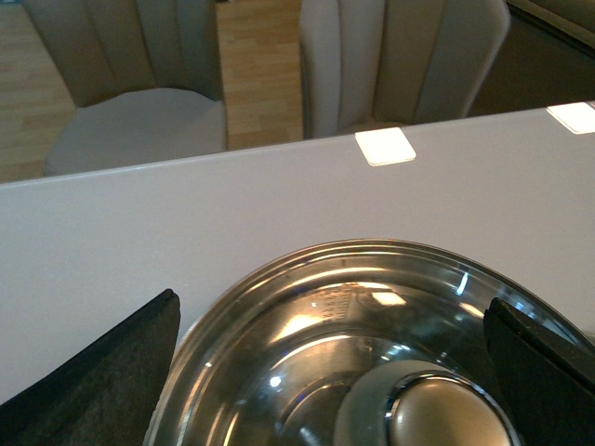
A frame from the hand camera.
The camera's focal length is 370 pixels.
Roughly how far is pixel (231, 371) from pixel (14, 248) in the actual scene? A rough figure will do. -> approximately 357 mm
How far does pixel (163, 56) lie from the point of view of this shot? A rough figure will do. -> approximately 1138 mm
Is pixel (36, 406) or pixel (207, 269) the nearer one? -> pixel (36, 406)
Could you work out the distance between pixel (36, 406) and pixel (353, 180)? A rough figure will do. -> approximately 459 mm
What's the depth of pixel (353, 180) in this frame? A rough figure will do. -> approximately 494 mm
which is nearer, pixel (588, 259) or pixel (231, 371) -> pixel (231, 371)
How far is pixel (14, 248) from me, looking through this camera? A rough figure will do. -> approximately 420 mm
